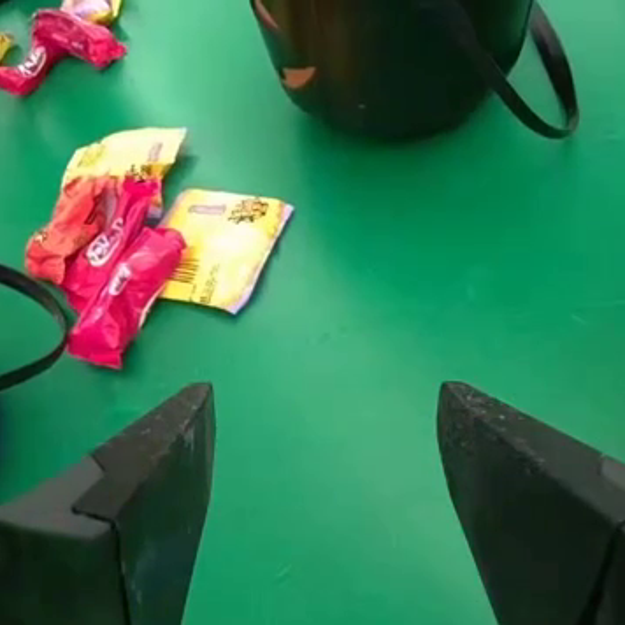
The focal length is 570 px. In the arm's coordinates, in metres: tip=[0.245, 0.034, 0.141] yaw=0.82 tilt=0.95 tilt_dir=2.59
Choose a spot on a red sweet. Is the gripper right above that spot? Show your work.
Red sweet: at (111, 318)
Where the gripper would land: (399, 546)
Offset right in the image ≈ -0.135 m
Offset up in the image ≈ 0.115 m
Image right, in the arm's axes = (cos(yaw), sin(yaw)) = (cos(0.82), sin(0.82)) = (0.682, 0.731)
Image up, in the arm's axes = (-sin(yaw), cos(yaw)) = (-0.731, 0.682)
Move = offset right × image right + offset up × image up = -0.135 × (0.682, 0.731) + 0.115 × (-0.731, 0.682) = (-0.176, -0.020) m
New position = tip + move = (0.245, 0.034) + (-0.176, -0.020) = (0.069, 0.014) m
Length of the move = √((-0.176)² + (-0.020)²) = 0.177 m
Lined up (within 0.02 m)? 0.177 ≥ 0.02, so no
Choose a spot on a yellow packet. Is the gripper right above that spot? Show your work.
Yellow packet: at (229, 225)
Where the gripper would land: (399, 546)
Offset right in the image ≈ -0.077 m
Offset up in the image ≈ 0.177 m
Image right, in the arm's axes = (cos(yaw), sin(yaw)) = (cos(0.82), sin(0.82)) = (0.682, 0.731)
Image up, in the arm's axes = (-sin(yaw), cos(yaw)) = (-0.731, 0.682)
Move = offset right × image right + offset up × image up = -0.077 × (0.682, 0.731) + 0.177 × (-0.731, 0.682) = (-0.182, 0.064) m
New position = tip + move = (0.245, 0.034) + (-0.182, 0.064) = (0.063, 0.098) m
Length of the move = √((-0.182)² + 0.064²) = 0.193 m
Lined up (within 0.02 m)? 0.193 ≥ 0.02, so no
